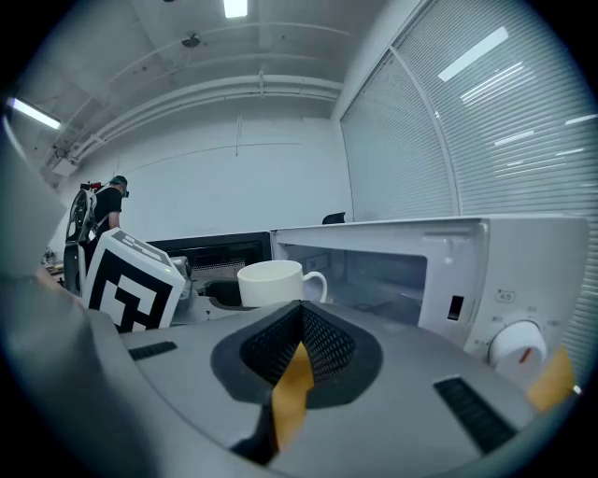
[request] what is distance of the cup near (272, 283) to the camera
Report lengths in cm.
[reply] 14.5 centimeters or so.
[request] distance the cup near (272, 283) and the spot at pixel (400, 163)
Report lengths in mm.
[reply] Roughly 1253 millimeters in a straight line.
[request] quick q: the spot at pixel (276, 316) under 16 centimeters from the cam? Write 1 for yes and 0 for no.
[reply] 1
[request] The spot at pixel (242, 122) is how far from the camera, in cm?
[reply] Its depth is about 168.0 centimeters.
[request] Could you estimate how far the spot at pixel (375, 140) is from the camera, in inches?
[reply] Close to 43.1 inches.
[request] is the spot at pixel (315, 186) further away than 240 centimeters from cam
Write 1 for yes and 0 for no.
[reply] 0
